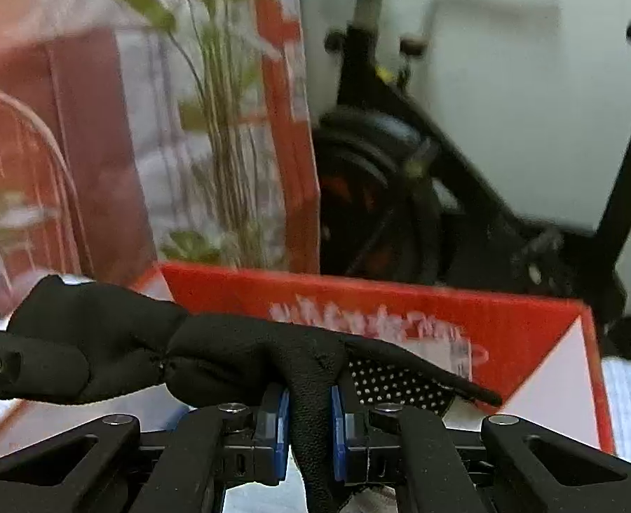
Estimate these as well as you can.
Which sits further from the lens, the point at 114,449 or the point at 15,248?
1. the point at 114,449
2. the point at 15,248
2
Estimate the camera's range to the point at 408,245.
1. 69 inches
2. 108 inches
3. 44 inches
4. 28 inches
3
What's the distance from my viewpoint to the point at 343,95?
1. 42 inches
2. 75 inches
1
